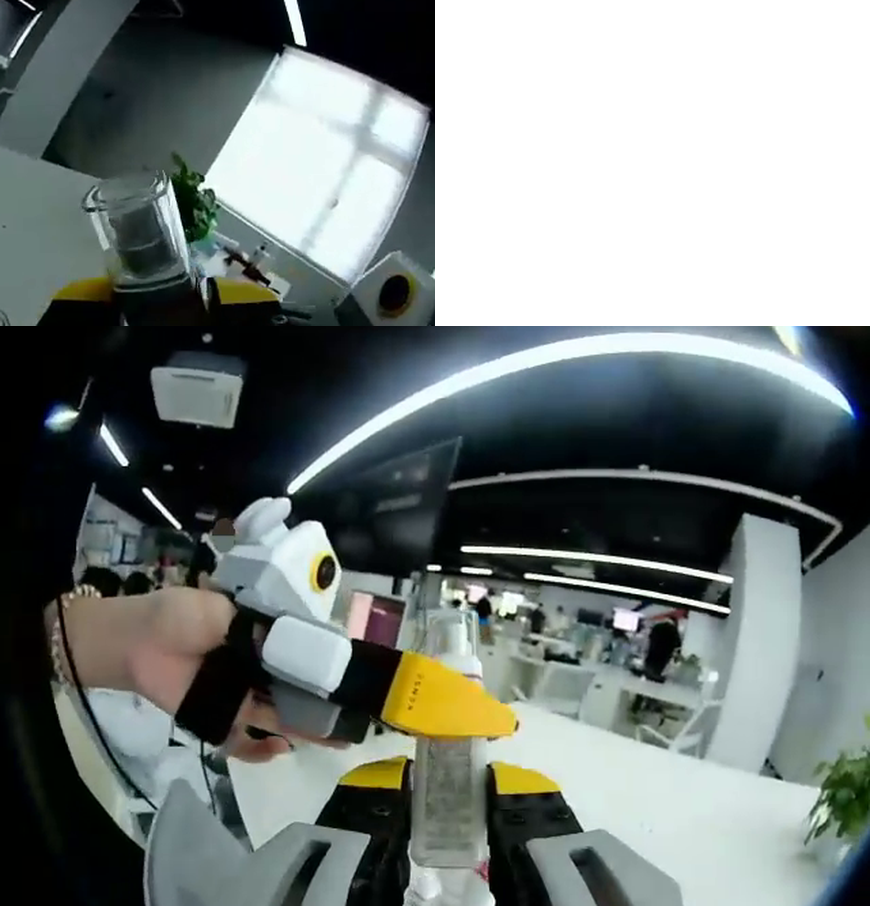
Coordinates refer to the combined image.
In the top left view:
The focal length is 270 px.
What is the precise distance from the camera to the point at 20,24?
406.4 centimetres

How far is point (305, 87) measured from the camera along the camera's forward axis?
2.583m

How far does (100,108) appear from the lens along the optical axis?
3392mm

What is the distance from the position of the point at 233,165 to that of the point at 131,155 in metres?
1.216

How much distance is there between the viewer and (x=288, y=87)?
2650 millimetres

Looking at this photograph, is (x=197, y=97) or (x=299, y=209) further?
(x=197, y=97)

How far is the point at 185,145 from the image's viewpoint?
2830mm

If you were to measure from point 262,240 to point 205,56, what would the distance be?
213.1 centimetres

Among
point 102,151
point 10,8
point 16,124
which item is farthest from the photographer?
point 10,8

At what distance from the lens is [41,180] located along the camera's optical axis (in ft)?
2.953

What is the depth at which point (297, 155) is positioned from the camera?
96.99 inches

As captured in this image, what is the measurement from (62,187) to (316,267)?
2.066 m

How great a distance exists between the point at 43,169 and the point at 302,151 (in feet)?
6.964

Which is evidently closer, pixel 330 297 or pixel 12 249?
pixel 12 249

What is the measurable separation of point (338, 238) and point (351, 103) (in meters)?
1.252

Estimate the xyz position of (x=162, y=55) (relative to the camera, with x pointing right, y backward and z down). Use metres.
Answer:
(-0.666, -3.255, -1.390)

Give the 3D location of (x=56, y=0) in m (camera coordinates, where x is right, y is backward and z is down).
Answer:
(-1.809, -2.362, -1.954)

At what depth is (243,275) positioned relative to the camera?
4.440ft

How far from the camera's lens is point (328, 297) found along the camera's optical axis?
1988mm

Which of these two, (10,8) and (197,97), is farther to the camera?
(10,8)

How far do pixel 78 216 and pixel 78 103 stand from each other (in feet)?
10.962

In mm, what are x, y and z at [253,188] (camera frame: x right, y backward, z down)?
(348, -2544, 240)

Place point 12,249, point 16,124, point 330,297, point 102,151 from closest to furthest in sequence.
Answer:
point 12,249
point 330,297
point 16,124
point 102,151
